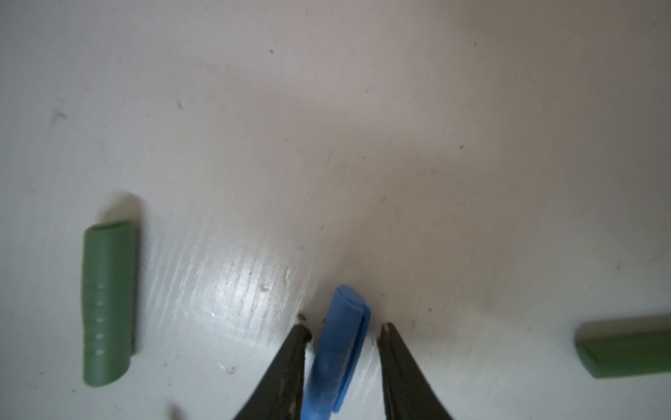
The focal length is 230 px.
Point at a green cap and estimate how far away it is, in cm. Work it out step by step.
Pixel: (110, 239)
Opposite edges: (104, 385), (111, 222)
Size in pixels = √((111 - 104)² + (385 - 222)²) = 163 px
Actual size ≈ 5.8 cm
Distance = focal length × actual size / size in pixels = 230 × 5.8 / 163 = 8.2 cm
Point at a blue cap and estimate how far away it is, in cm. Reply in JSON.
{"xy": [348, 317], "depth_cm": 8.7}
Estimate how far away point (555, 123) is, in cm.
8.6
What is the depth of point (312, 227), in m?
0.090
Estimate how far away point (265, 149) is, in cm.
8.3
